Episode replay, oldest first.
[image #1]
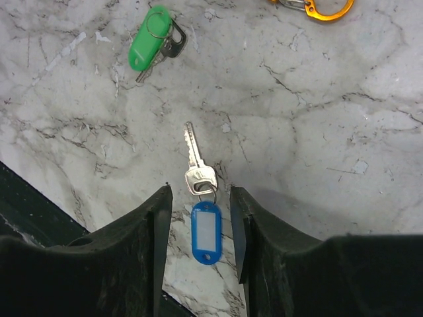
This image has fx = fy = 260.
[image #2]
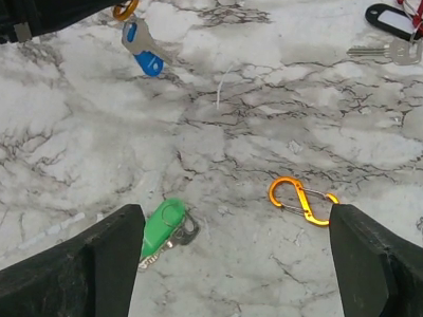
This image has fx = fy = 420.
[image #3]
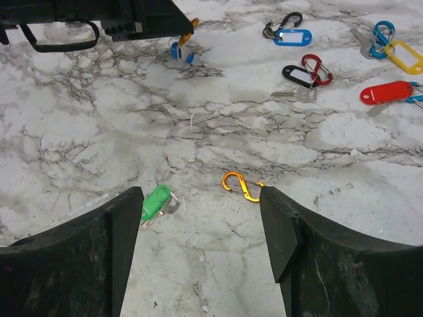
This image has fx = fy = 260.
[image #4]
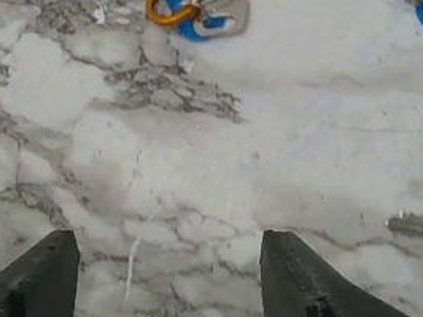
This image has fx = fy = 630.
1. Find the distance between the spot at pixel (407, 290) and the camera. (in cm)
around 22.8 cm
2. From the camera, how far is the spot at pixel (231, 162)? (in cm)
around 26.1 cm
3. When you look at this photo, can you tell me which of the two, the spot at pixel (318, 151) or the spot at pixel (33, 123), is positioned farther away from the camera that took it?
the spot at pixel (33, 123)
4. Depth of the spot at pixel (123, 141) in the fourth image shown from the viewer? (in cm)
around 27.8 cm
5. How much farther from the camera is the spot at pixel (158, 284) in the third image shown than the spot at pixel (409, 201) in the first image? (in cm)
13.8 cm
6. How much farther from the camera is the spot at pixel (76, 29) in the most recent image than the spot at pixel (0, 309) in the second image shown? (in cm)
23.4 cm
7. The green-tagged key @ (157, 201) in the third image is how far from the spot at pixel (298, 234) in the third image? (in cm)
around 23.4 cm
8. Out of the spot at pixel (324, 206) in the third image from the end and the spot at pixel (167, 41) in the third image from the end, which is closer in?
the spot at pixel (324, 206) in the third image from the end
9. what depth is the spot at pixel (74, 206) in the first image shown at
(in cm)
around 25.8 cm
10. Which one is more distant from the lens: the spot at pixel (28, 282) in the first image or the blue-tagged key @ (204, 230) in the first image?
the blue-tagged key @ (204, 230) in the first image
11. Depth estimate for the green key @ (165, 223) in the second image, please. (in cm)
around 30.3 cm
